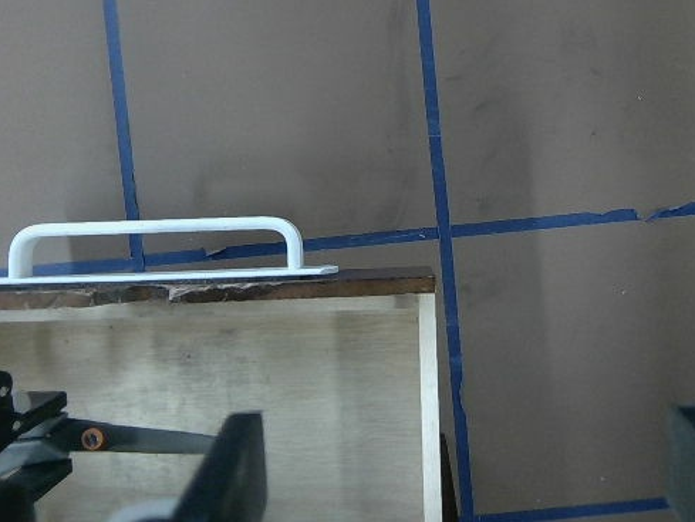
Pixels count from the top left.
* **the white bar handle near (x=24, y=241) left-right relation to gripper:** left
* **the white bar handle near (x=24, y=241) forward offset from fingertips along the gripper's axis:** 0.216 m
